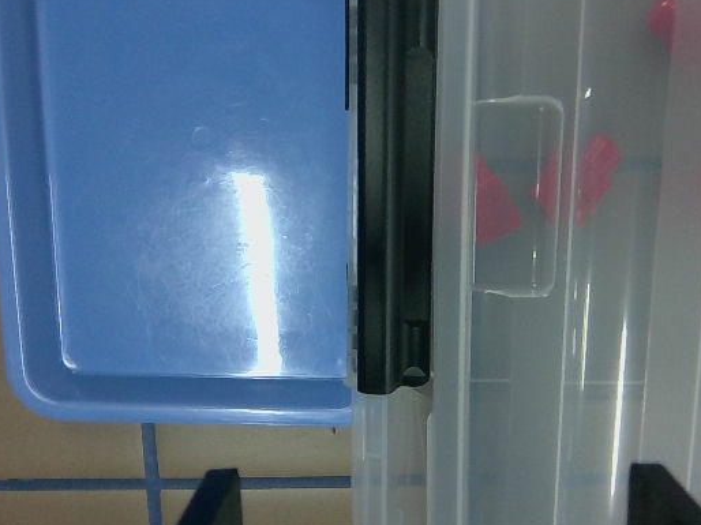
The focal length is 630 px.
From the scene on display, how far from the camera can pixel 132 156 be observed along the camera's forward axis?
0.44 metres

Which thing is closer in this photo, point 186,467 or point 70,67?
point 70,67

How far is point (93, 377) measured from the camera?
0.47 meters

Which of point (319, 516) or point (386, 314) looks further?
point (319, 516)

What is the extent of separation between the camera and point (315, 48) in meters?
0.42

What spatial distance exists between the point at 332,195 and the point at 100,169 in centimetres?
15.9

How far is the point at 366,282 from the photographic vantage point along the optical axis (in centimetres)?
27.6

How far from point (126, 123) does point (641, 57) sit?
0.35m

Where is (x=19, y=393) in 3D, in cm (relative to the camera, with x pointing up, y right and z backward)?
(-9.1, -22.9, -45.2)

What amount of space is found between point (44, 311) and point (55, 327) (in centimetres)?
1.6

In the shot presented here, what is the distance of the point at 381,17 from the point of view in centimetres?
25.2

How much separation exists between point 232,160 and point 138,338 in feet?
0.48

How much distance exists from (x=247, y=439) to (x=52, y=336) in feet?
0.52

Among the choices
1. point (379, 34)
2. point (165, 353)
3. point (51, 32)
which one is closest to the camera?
point (379, 34)

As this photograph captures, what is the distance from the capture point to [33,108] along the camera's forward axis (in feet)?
1.40

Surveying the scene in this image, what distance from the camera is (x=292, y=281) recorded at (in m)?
0.45

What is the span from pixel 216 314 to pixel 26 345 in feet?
0.42

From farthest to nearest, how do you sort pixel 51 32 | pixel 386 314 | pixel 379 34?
1. pixel 51 32
2. pixel 386 314
3. pixel 379 34

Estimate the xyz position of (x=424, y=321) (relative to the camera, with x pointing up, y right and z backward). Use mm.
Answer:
(-27, 34, -285)

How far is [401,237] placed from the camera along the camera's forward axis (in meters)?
0.27

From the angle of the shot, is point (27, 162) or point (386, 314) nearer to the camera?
point (386, 314)

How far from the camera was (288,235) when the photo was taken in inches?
17.52

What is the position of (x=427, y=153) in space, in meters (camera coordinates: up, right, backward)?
(0.046, 0.033, -0.266)
